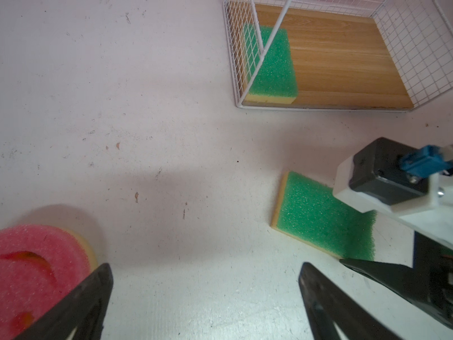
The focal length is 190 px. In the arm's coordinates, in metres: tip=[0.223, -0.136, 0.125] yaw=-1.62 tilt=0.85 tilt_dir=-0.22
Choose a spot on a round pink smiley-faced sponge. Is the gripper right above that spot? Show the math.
Round pink smiley-faced sponge: pixel (11, 264)
Spot straight below the gripper: (184, 259)
Gap right in the picture ≈ -0.138 m
Gap up in the picture ≈ 0.000 m
Picture right, in the arm's axes = (cos(yaw), sin(yaw)) = (cos(-1.62), sin(-1.62)) = (-0.049, -0.999)
Picture up, in the arm's axes = (-sin(yaw), cos(yaw)) = (0.999, -0.049)
Move = gap right × picture right + gap up × picture up = -0.138 × (-0.049, -0.999) + 0.000 × (0.999, -0.049) = (0.007, 0.138) m
New position = tip + move = (0.223, -0.136) + (0.007, 0.138) = (0.230, 0.002) m
Distance to move = √(0.007² + 0.138²) = 0.138 m
Lined up (within 0.02 m)? 0.138 ≥ 0.02, so no
